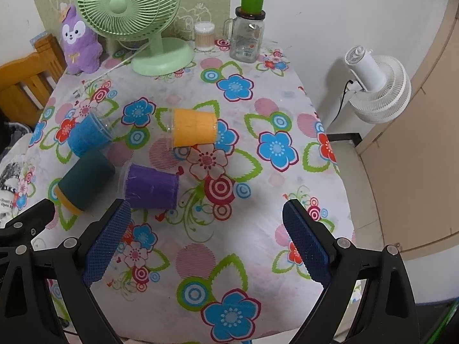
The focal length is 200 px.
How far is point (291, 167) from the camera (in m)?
0.33
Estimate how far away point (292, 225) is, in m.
0.10
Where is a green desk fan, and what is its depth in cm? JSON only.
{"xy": [143, 20], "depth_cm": 29.9}
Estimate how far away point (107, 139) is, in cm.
33.0
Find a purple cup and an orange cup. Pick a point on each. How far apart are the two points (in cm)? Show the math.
Purple cup: pixel (152, 187), depth ≈ 25.2 cm
Orange cup: pixel (195, 127), depth ≈ 30.7 cm
Difference in the image plane ≈ 10.0 cm
Depth difference = 30.7 - 25.2 = 5.5 cm
Straight-line distance = √(difference in the image plane² + depth difference²) = √(10.0² + 5.5²) = 11.4 cm
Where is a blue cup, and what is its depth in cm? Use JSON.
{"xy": [89, 135], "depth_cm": 30.5}
